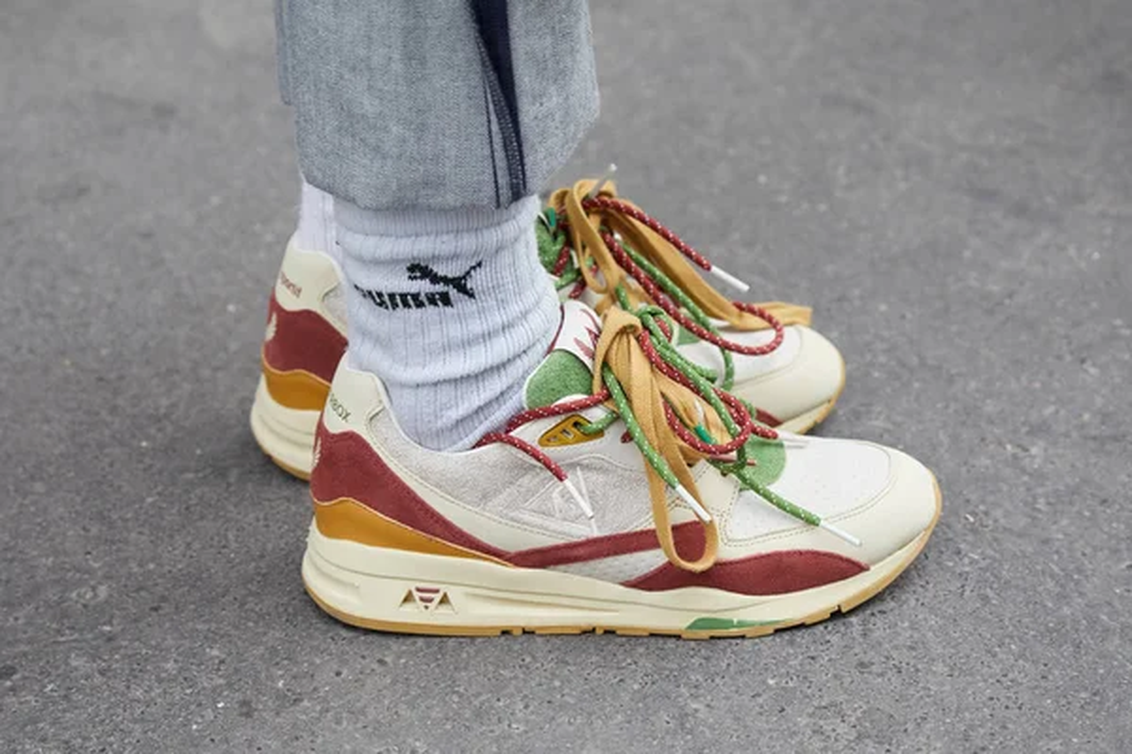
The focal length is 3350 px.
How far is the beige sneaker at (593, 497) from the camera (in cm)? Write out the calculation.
Opposite edges: (312, 474), (938, 485)
Physical span parallel to the image plane ≈ 28.4 cm
Apparent span = √((938 − 312)² + (485 − 474)²) = 626 px
Depth = focal length × physical span ÷ apparent span = 3350 × 28.4 ÷ 626 = 152.0 cm
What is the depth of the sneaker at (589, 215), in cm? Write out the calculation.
Opposite edges: (250, 408), (840, 352)
Physical span parallel to the image plane ≈ 28.9 cm
Apparent span = √((840 − 250)² + (408 − 352)²) = 593 px
Depth = focal length × physical span ÷ apparent span = 3350 × 28.9 ÷ 593 = 163.3 cm
